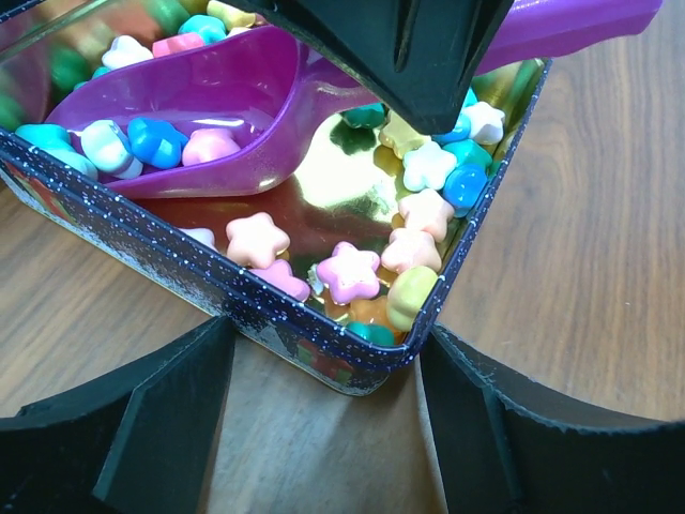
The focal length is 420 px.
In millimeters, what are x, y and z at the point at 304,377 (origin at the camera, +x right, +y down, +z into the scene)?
(-16, 42, 149)

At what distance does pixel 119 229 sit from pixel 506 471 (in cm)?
12.0

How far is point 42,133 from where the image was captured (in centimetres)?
15.2

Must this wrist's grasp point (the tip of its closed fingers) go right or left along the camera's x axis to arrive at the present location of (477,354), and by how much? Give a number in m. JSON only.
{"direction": "right", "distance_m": 0.042}

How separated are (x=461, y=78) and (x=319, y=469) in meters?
0.133

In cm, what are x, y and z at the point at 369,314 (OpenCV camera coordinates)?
(0.7, 1.9, 14.8)

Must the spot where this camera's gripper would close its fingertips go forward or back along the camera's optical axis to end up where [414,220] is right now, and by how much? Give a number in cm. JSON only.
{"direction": "forward", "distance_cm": 2.2}

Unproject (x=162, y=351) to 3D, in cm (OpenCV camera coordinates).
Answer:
(-4.9, 2.4, 10.8)

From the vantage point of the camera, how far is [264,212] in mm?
174

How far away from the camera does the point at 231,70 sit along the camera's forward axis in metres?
0.160

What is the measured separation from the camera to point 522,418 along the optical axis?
69mm

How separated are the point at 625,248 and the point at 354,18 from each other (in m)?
0.172

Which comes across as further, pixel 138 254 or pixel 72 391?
pixel 138 254

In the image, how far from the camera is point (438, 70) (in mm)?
127

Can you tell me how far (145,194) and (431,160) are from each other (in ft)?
0.380

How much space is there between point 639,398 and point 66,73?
267 mm

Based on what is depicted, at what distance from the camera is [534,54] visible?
0.438ft

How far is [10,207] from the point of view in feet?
0.536

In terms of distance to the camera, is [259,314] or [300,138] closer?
[259,314]

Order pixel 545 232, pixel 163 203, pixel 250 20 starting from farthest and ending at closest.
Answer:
pixel 250 20 > pixel 545 232 > pixel 163 203

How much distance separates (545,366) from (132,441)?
148mm

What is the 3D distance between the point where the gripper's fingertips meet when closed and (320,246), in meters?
0.037

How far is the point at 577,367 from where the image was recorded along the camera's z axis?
167mm

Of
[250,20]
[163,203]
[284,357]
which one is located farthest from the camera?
[250,20]

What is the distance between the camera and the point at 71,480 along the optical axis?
0.200ft

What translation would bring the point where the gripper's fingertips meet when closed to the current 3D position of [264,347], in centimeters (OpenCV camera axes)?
(-2.3, 0.7, 0.4)

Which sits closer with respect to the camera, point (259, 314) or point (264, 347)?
point (259, 314)
